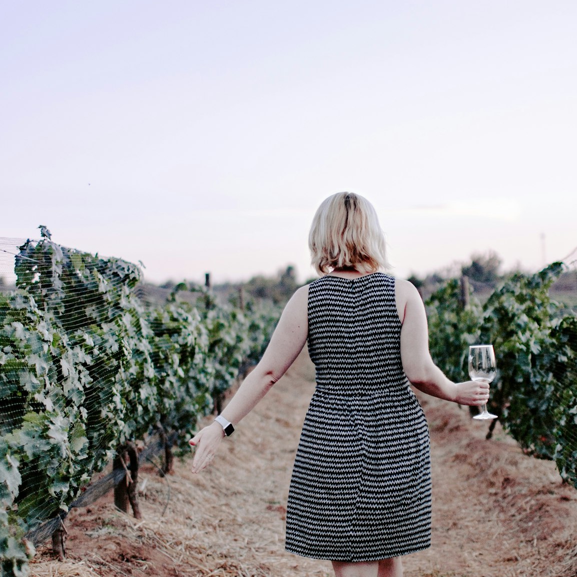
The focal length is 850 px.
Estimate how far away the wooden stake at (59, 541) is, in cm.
436.3
